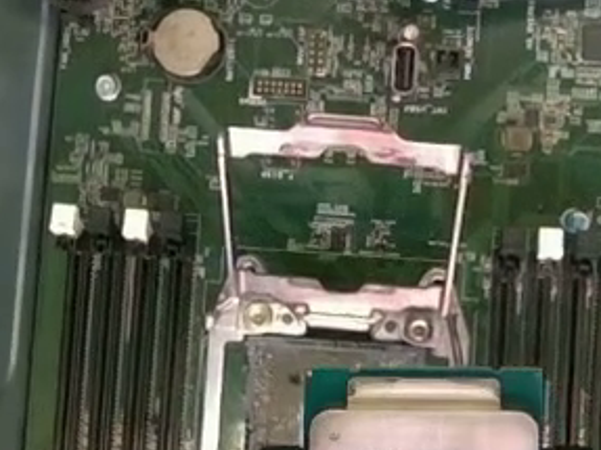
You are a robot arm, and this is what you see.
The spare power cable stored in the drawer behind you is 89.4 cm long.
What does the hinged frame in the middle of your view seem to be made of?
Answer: Shiny metal
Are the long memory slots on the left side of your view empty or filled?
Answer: They look empty
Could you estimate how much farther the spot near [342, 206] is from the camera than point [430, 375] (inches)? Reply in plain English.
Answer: The spot near [342, 206] is farther from the camera than point [430, 375] by 3.2 in.
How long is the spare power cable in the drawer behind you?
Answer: The spare power cable is 89.4 cm long.
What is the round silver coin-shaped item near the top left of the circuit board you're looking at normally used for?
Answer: It is a coin cell battery, normally used to keep the board's clock and settings powered when the main power is off.
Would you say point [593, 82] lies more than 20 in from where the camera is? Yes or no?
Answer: No.
